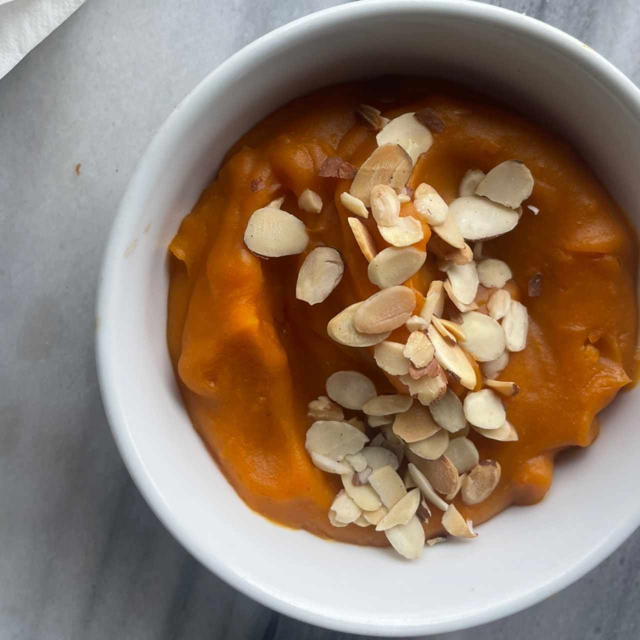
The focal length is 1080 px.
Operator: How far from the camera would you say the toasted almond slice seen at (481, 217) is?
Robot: About 25.0 cm
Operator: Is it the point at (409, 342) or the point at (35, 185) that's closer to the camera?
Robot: The point at (409, 342)
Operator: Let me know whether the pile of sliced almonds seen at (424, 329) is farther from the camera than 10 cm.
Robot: Yes
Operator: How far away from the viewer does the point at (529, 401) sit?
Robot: About 25.4 cm
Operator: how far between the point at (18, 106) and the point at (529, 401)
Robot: About 14.9 cm
